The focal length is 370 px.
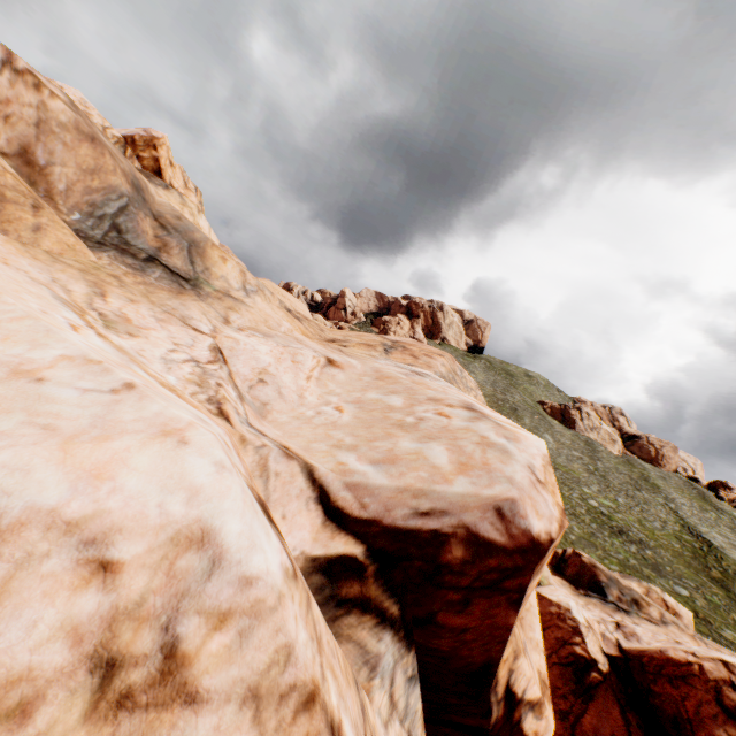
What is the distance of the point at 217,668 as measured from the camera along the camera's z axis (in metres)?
2.65

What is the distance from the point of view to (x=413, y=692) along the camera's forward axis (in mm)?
5602

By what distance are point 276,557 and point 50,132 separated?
11.9 m

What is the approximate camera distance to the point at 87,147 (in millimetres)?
9742

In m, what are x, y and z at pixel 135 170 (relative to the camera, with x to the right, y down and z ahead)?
(-7.40, -6.27, 11.70)

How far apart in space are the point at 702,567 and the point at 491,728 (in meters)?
46.5

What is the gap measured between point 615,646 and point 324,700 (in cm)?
2434

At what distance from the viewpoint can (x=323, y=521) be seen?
5855mm

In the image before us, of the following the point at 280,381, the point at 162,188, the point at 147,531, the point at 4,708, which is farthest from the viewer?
the point at 162,188

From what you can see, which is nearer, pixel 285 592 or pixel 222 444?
pixel 285 592

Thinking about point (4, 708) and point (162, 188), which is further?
point (162, 188)

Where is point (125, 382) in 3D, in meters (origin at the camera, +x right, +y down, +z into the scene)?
(-2.24, 0.13, 3.41)

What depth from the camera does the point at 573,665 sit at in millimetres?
18016

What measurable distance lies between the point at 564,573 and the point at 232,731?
33.2 meters

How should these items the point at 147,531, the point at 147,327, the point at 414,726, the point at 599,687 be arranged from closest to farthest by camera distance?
the point at 147,531 → the point at 414,726 → the point at 147,327 → the point at 599,687

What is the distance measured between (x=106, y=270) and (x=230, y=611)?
856 cm

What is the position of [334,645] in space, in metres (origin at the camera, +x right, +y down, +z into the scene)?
(-0.35, 2.86, 3.79)

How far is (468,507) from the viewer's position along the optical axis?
20.1 ft

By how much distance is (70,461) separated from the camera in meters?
2.53

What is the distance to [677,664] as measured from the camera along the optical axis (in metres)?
16.7

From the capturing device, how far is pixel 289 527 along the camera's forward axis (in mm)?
5500

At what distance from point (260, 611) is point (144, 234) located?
11158mm

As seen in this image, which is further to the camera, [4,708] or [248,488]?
[248,488]
